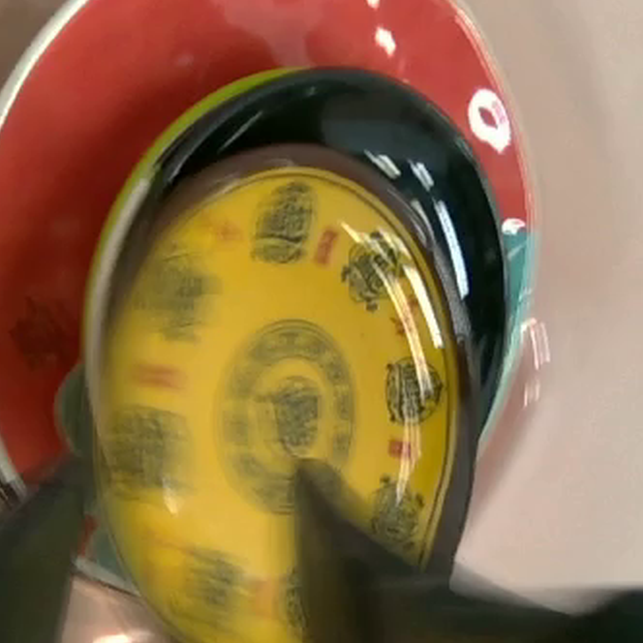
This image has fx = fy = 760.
Question: How far ahead of the fingertips, along the gripper's axis, is the black plate @ (458, 206)?
Answer: about 10.6 cm

Question: Should you shift left or right to be lined up with the black plate @ (458, 206)?
Answer: right

